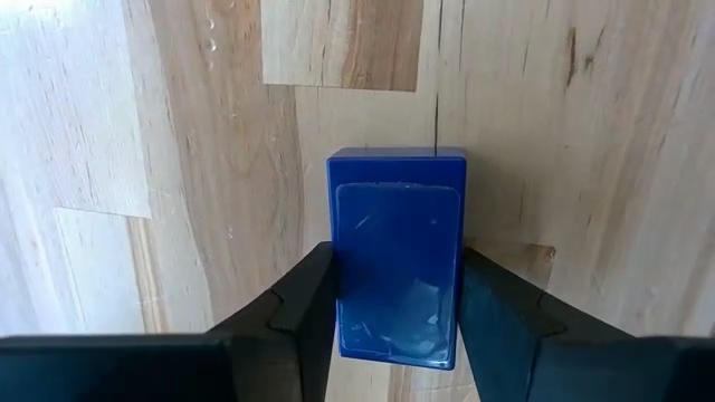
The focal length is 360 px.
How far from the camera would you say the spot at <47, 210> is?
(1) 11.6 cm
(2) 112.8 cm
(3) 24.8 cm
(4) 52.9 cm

1

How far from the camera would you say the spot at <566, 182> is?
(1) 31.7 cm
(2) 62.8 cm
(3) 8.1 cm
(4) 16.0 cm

3

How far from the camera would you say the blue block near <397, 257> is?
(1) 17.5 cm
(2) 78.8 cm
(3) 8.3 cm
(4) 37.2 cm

3

